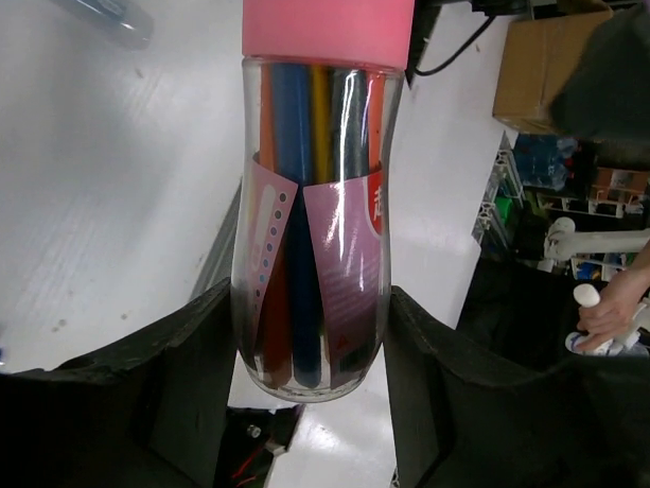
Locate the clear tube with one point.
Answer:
[344, 167]

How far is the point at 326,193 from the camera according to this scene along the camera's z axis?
10.5cm

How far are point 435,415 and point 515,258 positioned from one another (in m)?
1.093

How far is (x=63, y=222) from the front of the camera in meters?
0.243

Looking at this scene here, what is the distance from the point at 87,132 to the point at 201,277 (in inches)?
5.30

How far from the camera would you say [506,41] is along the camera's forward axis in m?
0.759

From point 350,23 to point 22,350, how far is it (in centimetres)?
25.8

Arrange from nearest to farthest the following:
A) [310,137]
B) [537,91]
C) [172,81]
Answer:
1. [310,137]
2. [172,81]
3. [537,91]

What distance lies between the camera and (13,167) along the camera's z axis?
21.8 centimetres

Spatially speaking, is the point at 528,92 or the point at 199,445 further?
the point at 528,92

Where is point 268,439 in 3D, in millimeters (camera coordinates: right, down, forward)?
(-59, 205, 435)

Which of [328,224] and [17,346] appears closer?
[328,224]

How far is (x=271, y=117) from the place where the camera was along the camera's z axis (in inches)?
4.00

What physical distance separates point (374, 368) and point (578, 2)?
2.237 ft

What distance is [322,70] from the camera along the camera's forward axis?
0.095 metres

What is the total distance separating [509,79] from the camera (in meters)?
0.756

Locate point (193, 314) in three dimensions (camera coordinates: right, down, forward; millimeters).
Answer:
(-34, 18, 107)

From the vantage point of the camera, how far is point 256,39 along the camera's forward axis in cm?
9.6
